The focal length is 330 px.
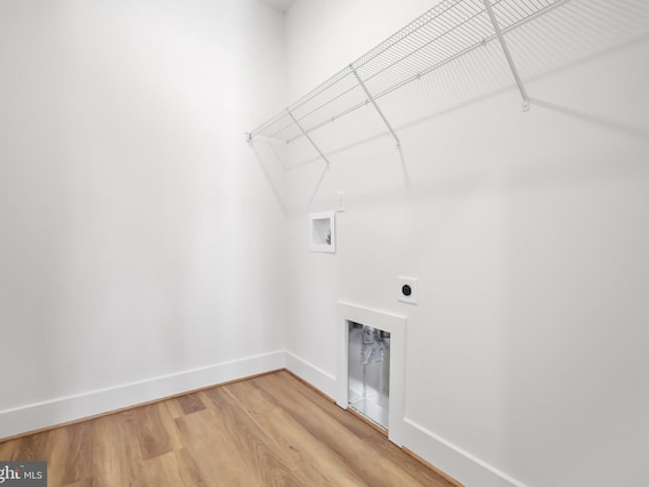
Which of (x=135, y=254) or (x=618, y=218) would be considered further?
(x=135, y=254)

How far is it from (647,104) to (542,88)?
29 cm

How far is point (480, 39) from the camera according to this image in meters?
1.22

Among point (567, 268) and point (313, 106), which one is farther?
point (313, 106)

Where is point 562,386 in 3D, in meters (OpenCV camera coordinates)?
(0.76, 0.46, 1.03)

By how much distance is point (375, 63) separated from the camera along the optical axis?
1.59 m

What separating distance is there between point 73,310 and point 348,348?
156cm

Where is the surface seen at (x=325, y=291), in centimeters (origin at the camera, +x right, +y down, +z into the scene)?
(1, 32, 216)

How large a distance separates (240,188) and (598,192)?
79.7 inches

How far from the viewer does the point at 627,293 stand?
89 cm

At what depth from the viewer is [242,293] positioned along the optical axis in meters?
2.39

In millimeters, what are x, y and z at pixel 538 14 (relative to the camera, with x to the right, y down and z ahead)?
(643, -686, 966)

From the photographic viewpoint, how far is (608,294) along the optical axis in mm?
930

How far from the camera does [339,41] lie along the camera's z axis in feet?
6.46

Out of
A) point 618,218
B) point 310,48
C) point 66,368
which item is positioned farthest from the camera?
point 310,48

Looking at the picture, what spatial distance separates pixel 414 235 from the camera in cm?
152

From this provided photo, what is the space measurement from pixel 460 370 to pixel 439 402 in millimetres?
202

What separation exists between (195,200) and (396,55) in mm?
1490

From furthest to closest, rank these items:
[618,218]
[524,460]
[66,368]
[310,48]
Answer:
[310,48]
[66,368]
[524,460]
[618,218]

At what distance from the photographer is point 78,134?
1855 mm

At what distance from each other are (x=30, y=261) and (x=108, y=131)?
32.0 inches

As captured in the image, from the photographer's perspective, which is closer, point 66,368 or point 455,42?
point 455,42

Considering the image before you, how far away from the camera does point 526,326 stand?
3.67 ft
